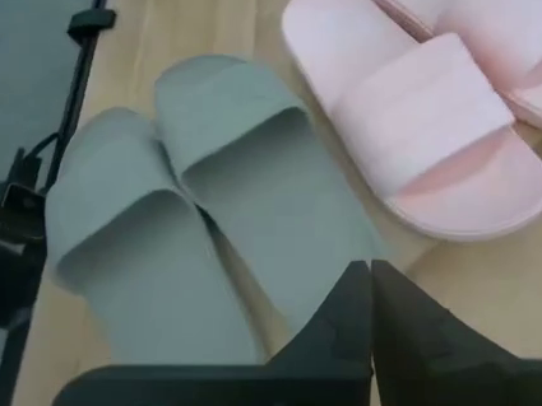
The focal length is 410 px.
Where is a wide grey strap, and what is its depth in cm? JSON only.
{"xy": [221, 93], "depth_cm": 28.5}
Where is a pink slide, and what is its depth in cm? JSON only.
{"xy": [458, 176], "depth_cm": 26.3}
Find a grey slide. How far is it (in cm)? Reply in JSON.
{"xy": [133, 252], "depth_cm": 27.5}
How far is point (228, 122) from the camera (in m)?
0.27
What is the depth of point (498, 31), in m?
0.27
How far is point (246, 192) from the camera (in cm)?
28.5
